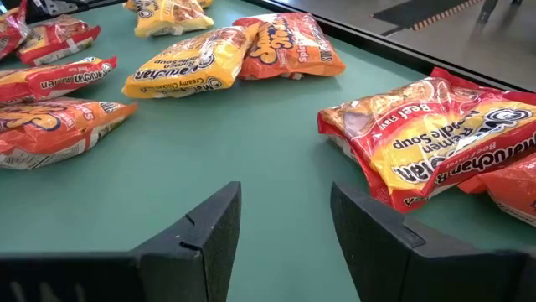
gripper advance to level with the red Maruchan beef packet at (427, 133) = 9.3 cm
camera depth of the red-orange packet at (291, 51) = 31.1 cm
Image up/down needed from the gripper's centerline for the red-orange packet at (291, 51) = up
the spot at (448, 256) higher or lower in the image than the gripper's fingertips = lower
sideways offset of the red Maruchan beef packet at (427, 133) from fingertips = 10.5 cm right
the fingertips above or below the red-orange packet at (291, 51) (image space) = below
